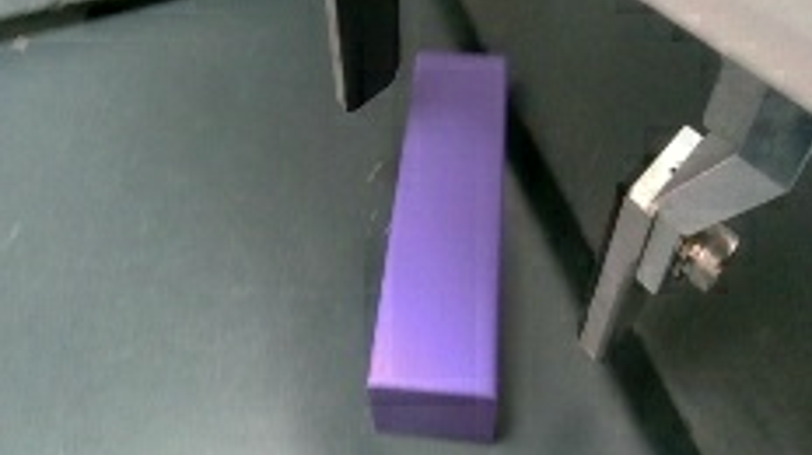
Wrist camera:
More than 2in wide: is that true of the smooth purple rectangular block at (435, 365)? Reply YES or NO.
NO
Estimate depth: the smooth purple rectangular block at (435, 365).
136mm
